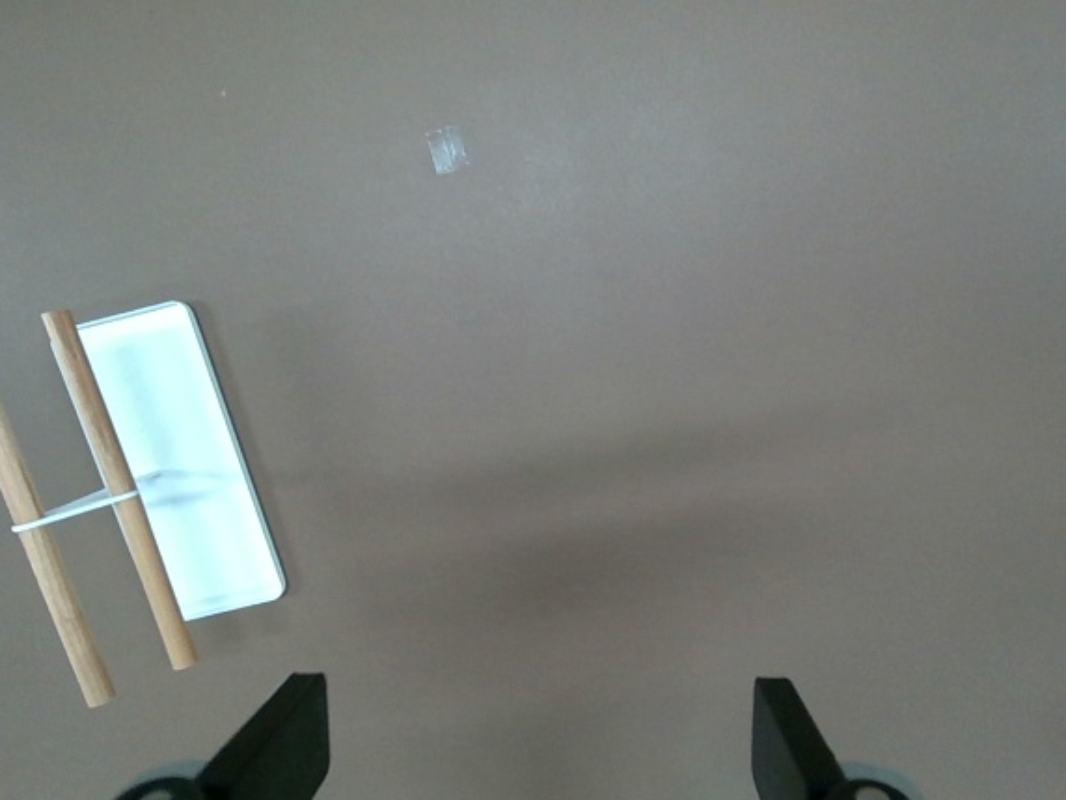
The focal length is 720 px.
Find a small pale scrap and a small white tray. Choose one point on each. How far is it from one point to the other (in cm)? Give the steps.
Small pale scrap: at (448, 153), depth ≈ 51.6 cm
Small white tray: at (150, 362), depth ≈ 53.8 cm
Gap in the image plane ≈ 27.2 cm
Depth gap = 53.8 − 51.6 = 2.2 cm
Distance = √(gap in the image plane² + depth gap²) = √(27.2² + 2.2²) = 27.3 cm
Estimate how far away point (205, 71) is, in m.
0.504
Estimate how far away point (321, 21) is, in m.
0.499
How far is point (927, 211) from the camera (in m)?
0.528
